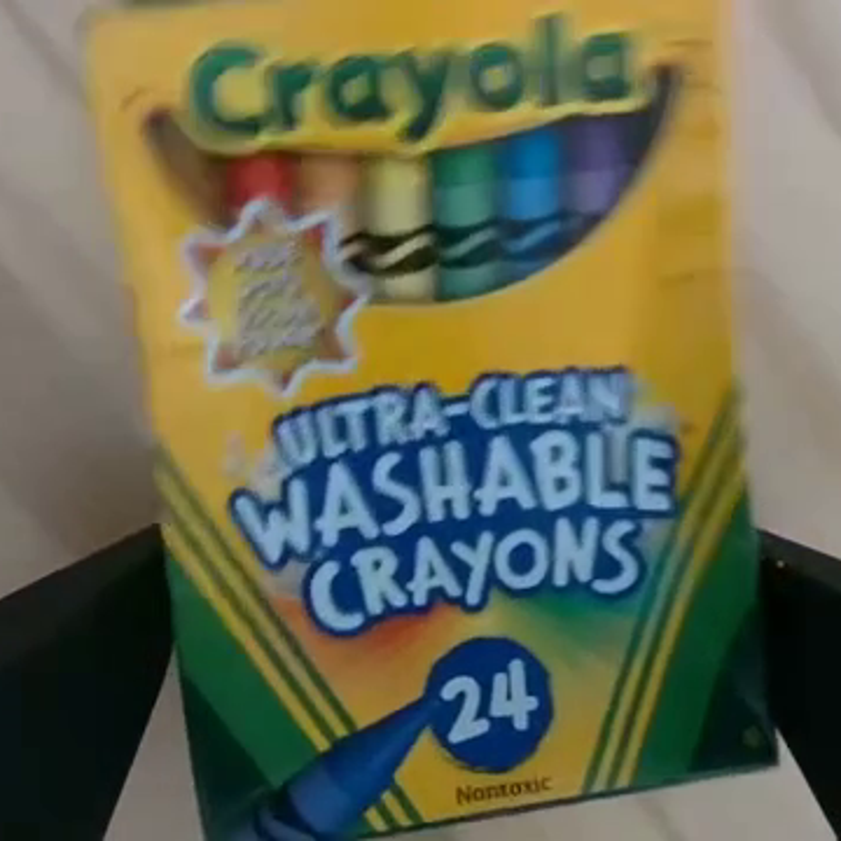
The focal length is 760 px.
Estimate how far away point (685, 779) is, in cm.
8.5
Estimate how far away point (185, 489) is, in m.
0.08
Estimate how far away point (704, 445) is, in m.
0.08
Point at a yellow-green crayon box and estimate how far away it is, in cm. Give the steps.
Position in the image: (442, 400)
Edges: (154, 427), (737, 394)
Size in the image = sqrt((737 - 154)^2 + (427 - 394)^2) = 584 px
Physical size ≈ 6.4 cm
Depth = focal length * physical size / size in the image = 760 * 6.4 / 584 = 8.3 cm
